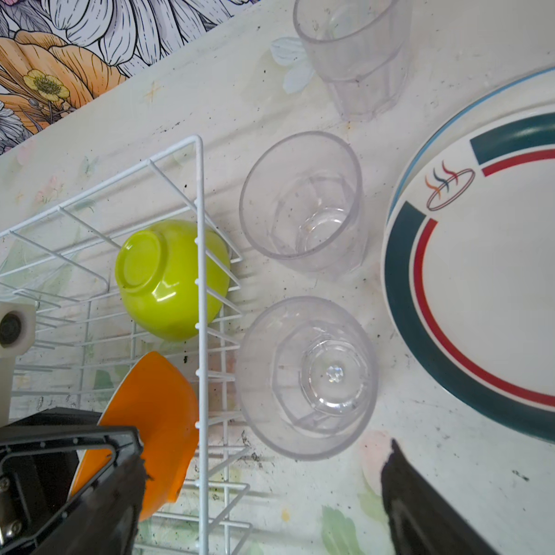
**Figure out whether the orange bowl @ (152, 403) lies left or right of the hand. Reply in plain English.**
Horizontally, the orange bowl @ (152, 403) is offset from the gripper to the left.

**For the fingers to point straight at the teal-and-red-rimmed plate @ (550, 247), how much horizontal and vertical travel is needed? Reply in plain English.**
To center the teal-and-red-rimmed plate @ (550, 247) on the tool axis, the gripper moves 0.172 m right and 0.028 m up.

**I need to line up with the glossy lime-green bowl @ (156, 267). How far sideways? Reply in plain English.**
The arm's lateral step to align the jaws with the glossy lime-green bowl @ (156, 267) is 0.084 m left.

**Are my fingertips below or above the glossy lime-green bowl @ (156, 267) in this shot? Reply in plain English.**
In the shot, the fingertips are below the glossy lime-green bowl @ (156, 267).

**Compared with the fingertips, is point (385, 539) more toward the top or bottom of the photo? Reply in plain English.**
Point (385, 539) is nearer the bottom of the photo than the fingertips.

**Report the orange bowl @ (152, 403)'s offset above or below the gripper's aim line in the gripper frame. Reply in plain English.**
The TCP, moving up or down in the gripper's frame to center on the orange bowl @ (152, 403), needs to go 0.064 m down.

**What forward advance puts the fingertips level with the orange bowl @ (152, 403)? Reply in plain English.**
Moving straight along its axis, the tool tip reaches the level of the orange bowl @ (152, 403) after 0.090 m.

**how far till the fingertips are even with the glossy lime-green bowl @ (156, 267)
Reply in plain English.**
Looking down the gripper's axis, the fingertips are behind the glossy lime-green bowl @ (156, 267) by 0.175 m.

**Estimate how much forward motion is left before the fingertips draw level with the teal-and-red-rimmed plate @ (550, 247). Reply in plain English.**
The fingertips would draw even with the teal-and-red-rimmed plate @ (550, 247) after a forward move of 0.111 m.

